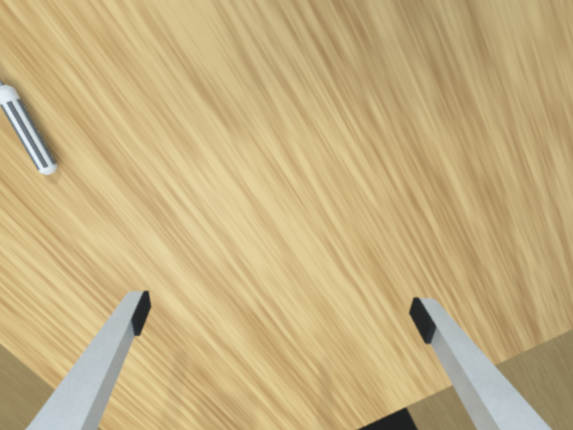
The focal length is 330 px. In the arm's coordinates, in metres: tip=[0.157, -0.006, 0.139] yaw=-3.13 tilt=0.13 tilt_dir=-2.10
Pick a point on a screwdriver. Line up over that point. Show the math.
Screwdriver: at (18, 115)
Where the gripper would land: (258, 195)
Offset right in the picture: about -0.154 m
Offset up in the picture: about 0.059 m
Picture right, in the arm's axes = (cos(yaw), sin(yaw)) = (cos(-3.13), sin(-3.13)) = (-1.000, -0.012)
Picture up, in the arm's axes = (-sin(yaw), cos(yaw)) = (0.012, -1.000)
Move = offset right * picture right + offset up * picture up = -0.154 * (-1.000, -0.012) + 0.059 * (0.012, -1.000) = (0.155, -0.057) m
Target = tip + move = (0.157, -0.006) + (0.155, -0.057) = (0.312, -0.063) m
Length of the move = sqrt(0.155^2 + (-0.057)^2) = 0.165 m
Lined up already (within 0.02 m)? 0.165 >= 0.02, so no
